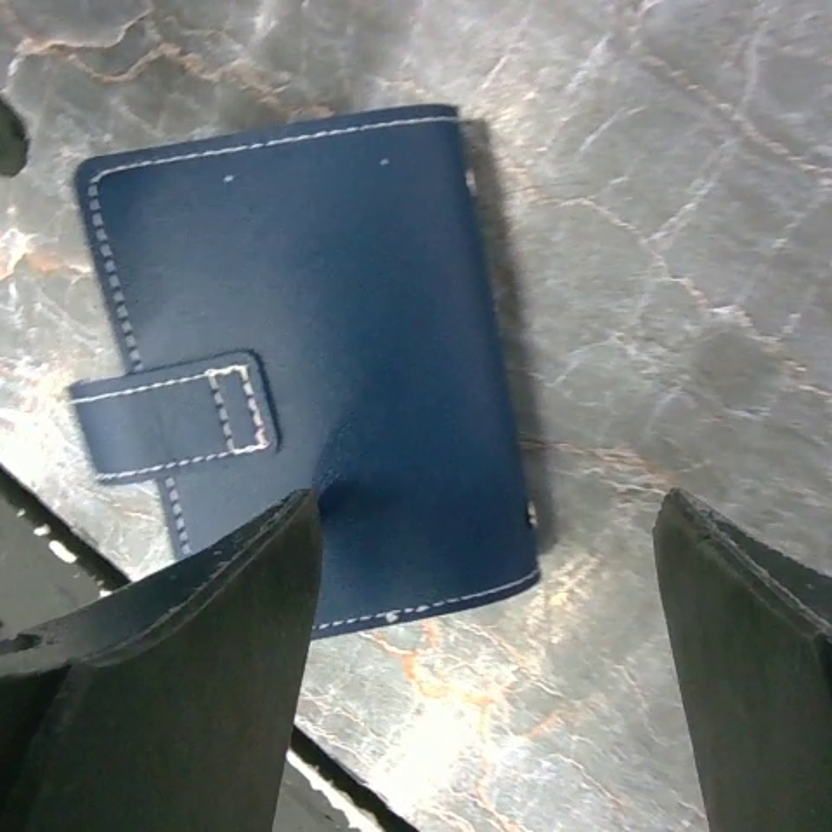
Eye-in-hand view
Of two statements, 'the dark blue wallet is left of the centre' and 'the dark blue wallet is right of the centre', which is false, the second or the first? the second
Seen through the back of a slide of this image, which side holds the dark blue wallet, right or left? right
